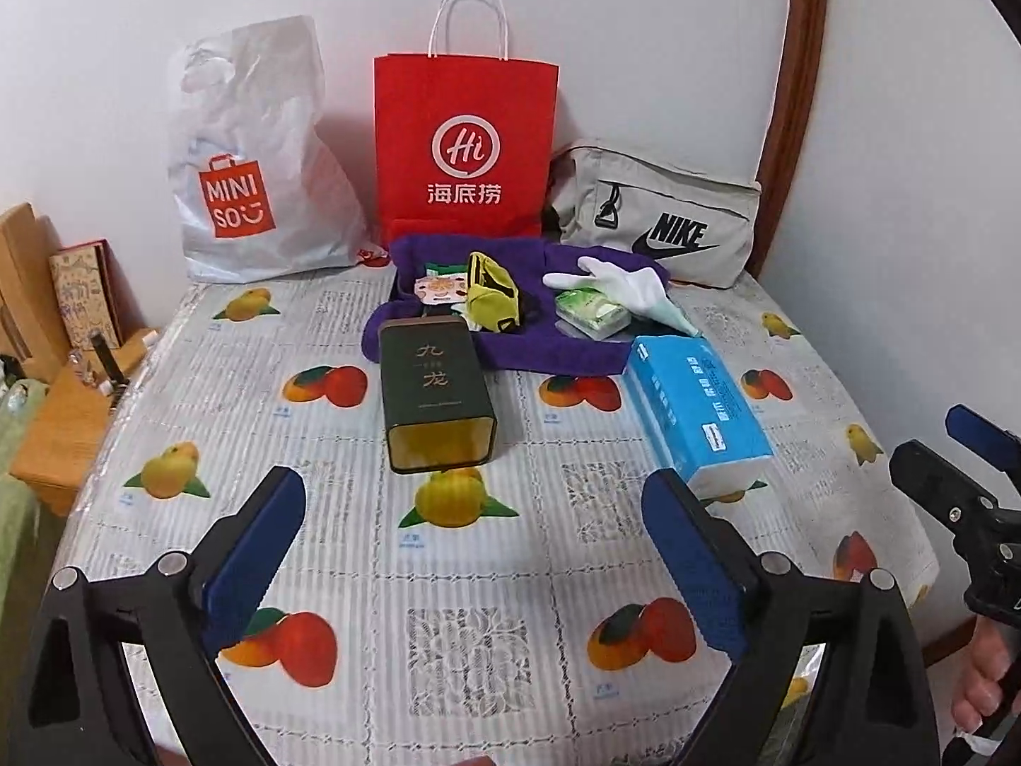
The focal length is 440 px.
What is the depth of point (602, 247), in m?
0.58
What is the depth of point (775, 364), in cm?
47.7
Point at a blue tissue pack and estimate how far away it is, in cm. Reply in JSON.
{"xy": [693, 405], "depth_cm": 33.2}
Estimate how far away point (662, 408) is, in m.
0.35
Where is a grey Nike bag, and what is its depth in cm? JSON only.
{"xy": [658, 214], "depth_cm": 55.3}
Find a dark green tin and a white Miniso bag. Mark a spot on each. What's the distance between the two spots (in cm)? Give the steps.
Dark green tin: at (435, 398), depth ≈ 31.6 cm
White Miniso bag: at (255, 165), depth ≈ 39.7 cm
Offset in the image plane ≈ 31.5 cm
Depth offset = 39.7 − 31.6 = 8.1 cm
Distance = √(offset in the image plane² + depth offset²) = √(31.5² + 8.1²) = 32.5 cm
